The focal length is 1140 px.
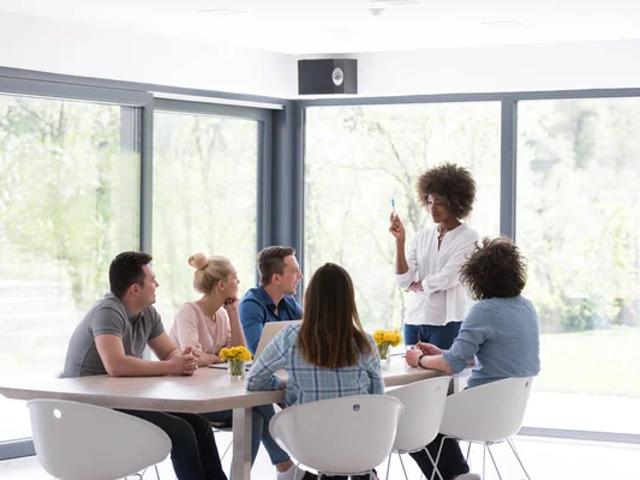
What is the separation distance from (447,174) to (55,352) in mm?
2752

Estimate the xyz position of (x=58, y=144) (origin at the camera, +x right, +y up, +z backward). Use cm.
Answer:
(-160, 58, -694)

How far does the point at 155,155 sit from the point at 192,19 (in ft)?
4.29

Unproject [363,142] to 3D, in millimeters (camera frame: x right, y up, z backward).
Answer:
(316, 716, -8313)

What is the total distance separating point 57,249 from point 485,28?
115 inches

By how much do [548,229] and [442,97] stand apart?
1.18 m

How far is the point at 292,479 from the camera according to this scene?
210 inches

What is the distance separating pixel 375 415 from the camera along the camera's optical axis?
4.14 meters

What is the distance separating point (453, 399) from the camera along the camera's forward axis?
4766 mm

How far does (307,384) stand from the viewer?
4.15 metres

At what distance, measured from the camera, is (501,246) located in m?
4.80

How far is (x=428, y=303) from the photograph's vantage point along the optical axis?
580 centimetres

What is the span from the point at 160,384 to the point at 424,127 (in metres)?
4.23

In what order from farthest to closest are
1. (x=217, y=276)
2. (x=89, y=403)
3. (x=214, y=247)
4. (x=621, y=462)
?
1. (x=214, y=247)
2. (x=621, y=462)
3. (x=217, y=276)
4. (x=89, y=403)

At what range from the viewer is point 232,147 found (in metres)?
8.26

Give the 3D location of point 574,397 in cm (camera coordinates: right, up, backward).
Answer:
(172, -107, -767)

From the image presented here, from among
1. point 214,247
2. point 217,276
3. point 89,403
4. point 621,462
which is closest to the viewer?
point 89,403

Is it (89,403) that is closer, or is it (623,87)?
(89,403)

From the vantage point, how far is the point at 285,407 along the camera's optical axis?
431 centimetres

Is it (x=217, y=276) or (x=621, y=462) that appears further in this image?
(x=621, y=462)

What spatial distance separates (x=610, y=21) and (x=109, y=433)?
157 inches

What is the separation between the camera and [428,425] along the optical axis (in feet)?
14.9

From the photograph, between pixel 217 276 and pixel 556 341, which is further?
pixel 556 341
